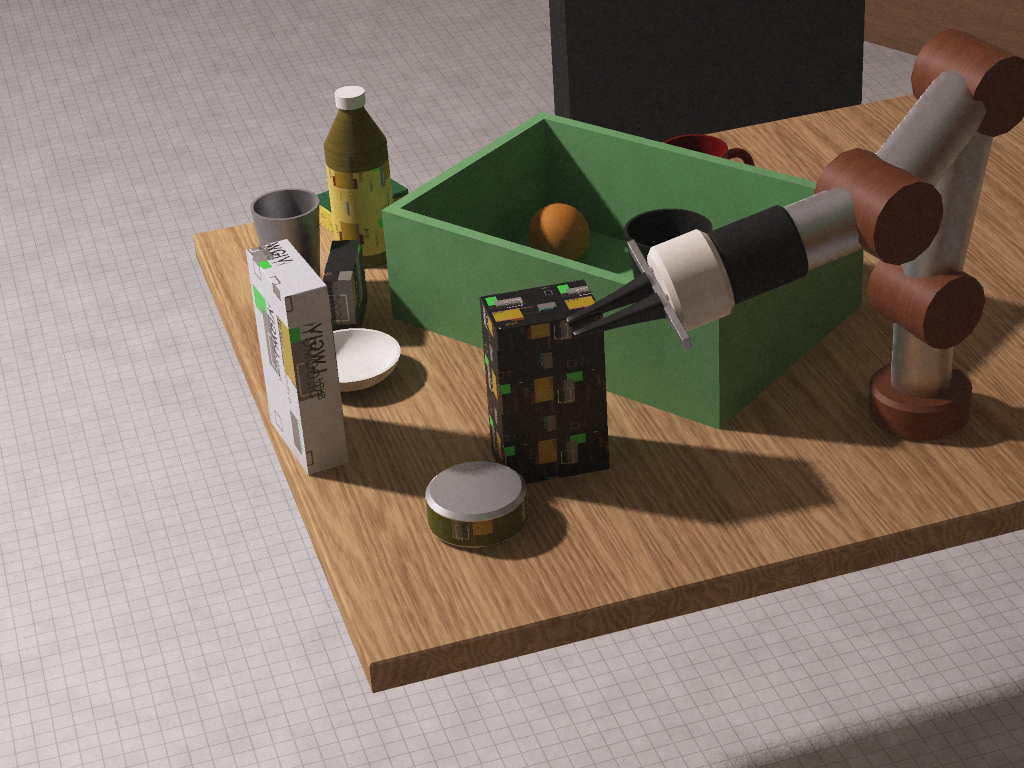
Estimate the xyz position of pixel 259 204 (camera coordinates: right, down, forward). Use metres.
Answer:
(-0.252, -0.179, 2.026)

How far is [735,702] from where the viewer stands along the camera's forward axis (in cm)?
265.8

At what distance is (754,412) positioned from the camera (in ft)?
5.999

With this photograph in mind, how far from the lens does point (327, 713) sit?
2687 mm

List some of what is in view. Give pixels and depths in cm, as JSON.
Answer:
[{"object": "bowl", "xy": [364, 357], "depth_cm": 194.1}, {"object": "box", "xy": [346, 284], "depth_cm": 194.3}]

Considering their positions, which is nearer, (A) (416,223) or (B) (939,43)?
(B) (939,43)

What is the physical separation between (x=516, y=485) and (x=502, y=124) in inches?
102.93

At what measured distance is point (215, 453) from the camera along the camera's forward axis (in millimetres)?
3235

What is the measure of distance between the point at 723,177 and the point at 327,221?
44.3cm

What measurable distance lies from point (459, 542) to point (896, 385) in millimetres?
415

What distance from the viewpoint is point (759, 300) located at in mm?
1800

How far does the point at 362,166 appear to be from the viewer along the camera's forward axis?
2.042 metres

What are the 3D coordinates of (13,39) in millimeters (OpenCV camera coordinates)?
(-1179, -815, 4800)

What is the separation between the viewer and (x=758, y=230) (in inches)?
60.49

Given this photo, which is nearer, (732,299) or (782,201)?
(732,299)

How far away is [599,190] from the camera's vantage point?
2.104 meters

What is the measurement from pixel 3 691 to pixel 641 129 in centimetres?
142.0
